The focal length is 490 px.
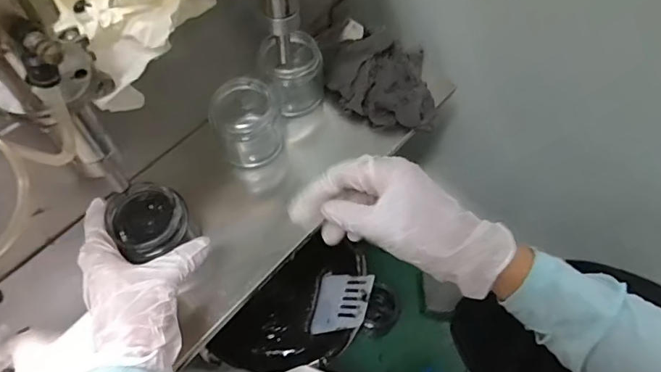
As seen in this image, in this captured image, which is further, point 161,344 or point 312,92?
point 312,92

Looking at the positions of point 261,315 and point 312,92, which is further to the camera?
point 261,315

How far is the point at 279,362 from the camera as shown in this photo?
27.52 inches

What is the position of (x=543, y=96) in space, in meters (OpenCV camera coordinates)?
(0.261, -0.109, 0.595)

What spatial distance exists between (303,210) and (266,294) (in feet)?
1.298

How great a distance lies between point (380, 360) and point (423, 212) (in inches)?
18.46

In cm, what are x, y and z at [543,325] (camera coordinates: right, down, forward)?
(13.4, 8.8, 30.5)

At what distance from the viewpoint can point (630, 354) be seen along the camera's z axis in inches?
11.13

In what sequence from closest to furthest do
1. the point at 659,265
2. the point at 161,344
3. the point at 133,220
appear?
the point at 161,344, the point at 133,220, the point at 659,265

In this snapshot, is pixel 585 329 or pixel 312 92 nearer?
pixel 585 329

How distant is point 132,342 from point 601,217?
0.576 metres

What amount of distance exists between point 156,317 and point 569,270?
0.272 m

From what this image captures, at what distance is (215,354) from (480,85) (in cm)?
51.2

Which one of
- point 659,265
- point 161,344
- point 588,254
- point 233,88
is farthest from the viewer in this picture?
point 588,254

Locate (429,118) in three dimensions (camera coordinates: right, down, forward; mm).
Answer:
(103, -70, 508)

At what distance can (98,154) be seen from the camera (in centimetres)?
30.4

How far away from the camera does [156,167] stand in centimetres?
49.7

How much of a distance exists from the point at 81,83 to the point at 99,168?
82 millimetres

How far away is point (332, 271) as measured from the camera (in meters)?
0.741

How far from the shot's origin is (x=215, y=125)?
1.517ft

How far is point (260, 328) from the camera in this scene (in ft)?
2.371

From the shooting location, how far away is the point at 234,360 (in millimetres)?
679

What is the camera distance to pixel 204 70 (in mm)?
534
